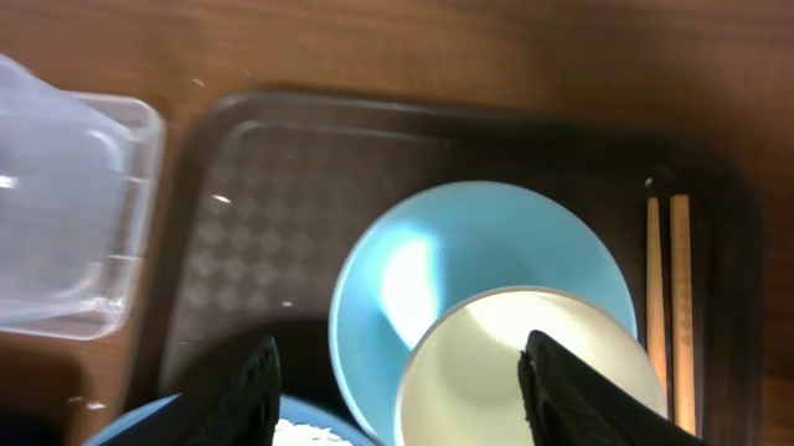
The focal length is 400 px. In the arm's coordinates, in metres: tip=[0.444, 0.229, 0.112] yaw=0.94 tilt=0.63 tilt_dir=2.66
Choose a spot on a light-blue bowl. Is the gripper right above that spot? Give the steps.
Light-blue bowl: at (478, 236)
Where the gripper would land: (402, 355)
Gap right in the picture ≈ 0.030 m
Gap up in the picture ≈ 0.047 m
Picture right, in the arm's axes = (cos(yaw), sin(yaw)) = (cos(0.94), sin(0.94)) = (0.590, 0.808)
Picture up, in the arm's axes = (-sin(yaw), cos(yaw)) = (-0.808, 0.590)
Move = gap right × picture right + gap up × picture up = 0.030 × (0.590, 0.808) + 0.047 × (-0.808, 0.590) = (-0.020, 0.052) m
Goal = tip + move = (0.444, 0.229) + (-0.020, 0.052) = (0.424, 0.281) m
Distance to move = √((-0.020)² + 0.052²) = 0.056 m
Lined up (within 0.02 m)? 0.056 ≥ 0.02, so no
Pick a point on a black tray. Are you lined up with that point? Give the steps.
Black tray: at (313, 160)
Where the gripper would land: (402, 355)
Gap right in the picture ≈ -0.059 m
Gap up in the picture ≈ 0.093 m
Picture right, in the arm's axes = (cos(yaw), sin(yaw)) = (cos(0.94), sin(0.94)) = (0.590, 0.808)
Picture up, in the arm's axes = (-sin(yaw), cos(yaw)) = (-0.808, 0.590)
Move = gap right × picture right + gap up × picture up = -0.059 × (0.590, 0.808) + 0.093 × (-0.808, 0.590) = (-0.110, 0.007) m
Goal = tip + move = (0.444, 0.229) + (-0.110, 0.007) = (0.334, 0.236) m
Distance to move = √((-0.110)² + 0.007²) = 0.110 m
Lined up (within 0.02 m)? 0.110 ≥ 0.02, so no
